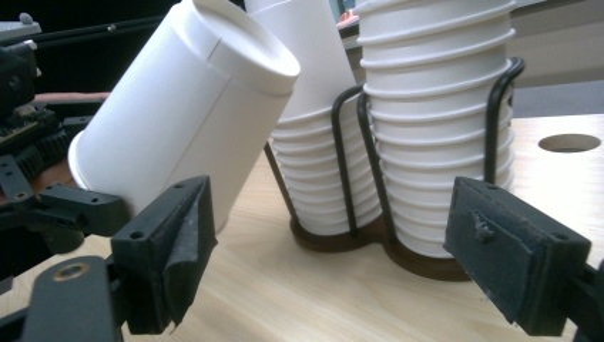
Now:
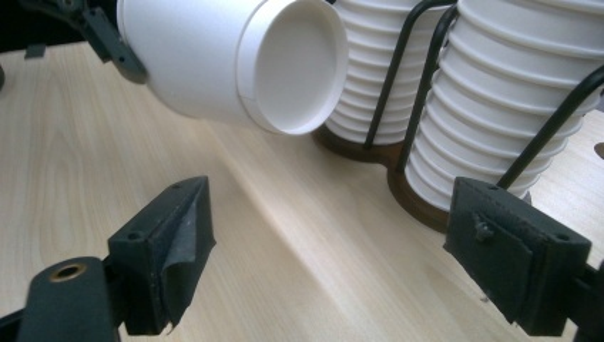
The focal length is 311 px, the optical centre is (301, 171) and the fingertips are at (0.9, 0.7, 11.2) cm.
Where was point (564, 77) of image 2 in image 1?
[474, 104]
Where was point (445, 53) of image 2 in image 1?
[375, 127]
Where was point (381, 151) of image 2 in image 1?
[368, 231]
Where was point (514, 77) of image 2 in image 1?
[438, 120]
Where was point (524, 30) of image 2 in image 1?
[424, 86]
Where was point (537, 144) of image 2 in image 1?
[490, 162]
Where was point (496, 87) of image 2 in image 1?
[429, 134]
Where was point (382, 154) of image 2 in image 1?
[370, 233]
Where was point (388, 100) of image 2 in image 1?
[350, 184]
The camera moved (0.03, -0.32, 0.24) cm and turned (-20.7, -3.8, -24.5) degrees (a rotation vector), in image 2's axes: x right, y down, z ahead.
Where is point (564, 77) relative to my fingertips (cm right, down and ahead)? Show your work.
Match in image 1: (474, 104)
Lens distortion: small
Corrected for the turn = (474, 104) rotated by (20.7, 3.8, 24.5) degrees = (563, 71)
Parallax in y = 71 - 77 = -6 px, too small to triangulate
Depth: about 14.4 cm
Right of the camera = (x - centre x) * depth / focal length = (564 - 301) * 14.4 / 311 = 12.2 cm
Down from the camera = (y - centre y) * depth / focal length = (77 - 171) * 14.4 / 311 = -4.4 cm
Offset = (right, down, depth) - fingertips = (12.2, -4.4, 14.4) - (0.9, 0.7, 11.2) = (11.3, -5.1, 3.2) cm
Would closing now pinch that exact spot? no
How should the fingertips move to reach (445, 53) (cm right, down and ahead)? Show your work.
Match in image 1: (375, 127)
Lens distortion: small
Corrected for the turn = (375, 127) rotated by (20.7, 3.8, 24.5) degrees = (445, 49)
Parallax in y = 49 - 53 = -4 px, too small to triangulate
Depth: about 18.2 cm
Right of the camera = (x - centre x) * depth / focal length = (445 - 301) * 18.2 / 311 = 8.4 cm
Down from the camera = (y - centre y) * depth / focal length = (53 - 171) * 18.2 / 311 = -6.9 cm
Offset = (right, down, depth) - fingertips = (8.4, -6.9, 18.2) - (0.9, 0.7, 11.2) = (7.5, -7.6, 7.0) cm
Would closing now pinch that exact spot? no
